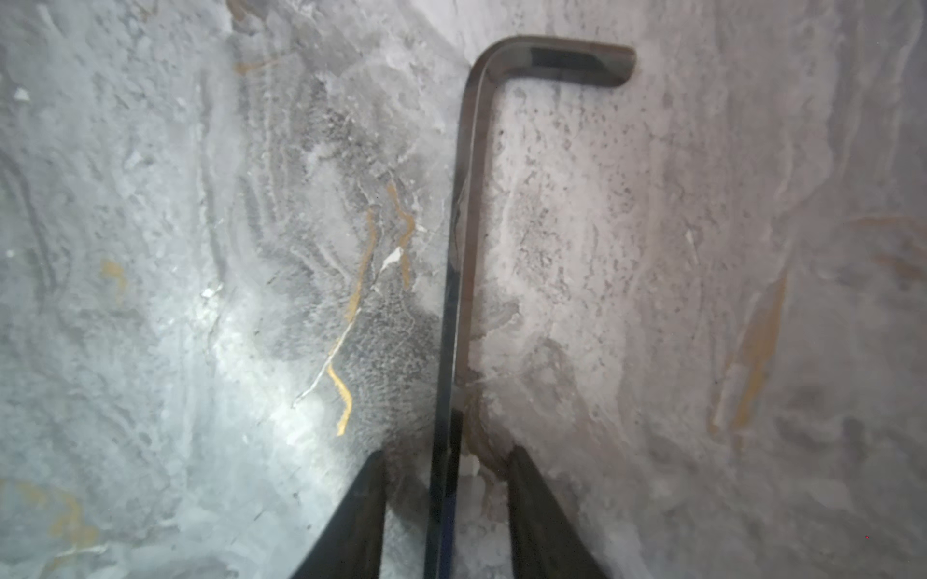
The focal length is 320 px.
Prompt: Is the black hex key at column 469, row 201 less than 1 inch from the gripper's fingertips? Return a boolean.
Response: false

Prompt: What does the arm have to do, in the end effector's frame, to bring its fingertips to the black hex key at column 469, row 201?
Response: right: 1.0 cm, up: 6.5 cm, forward: 3.2 cm

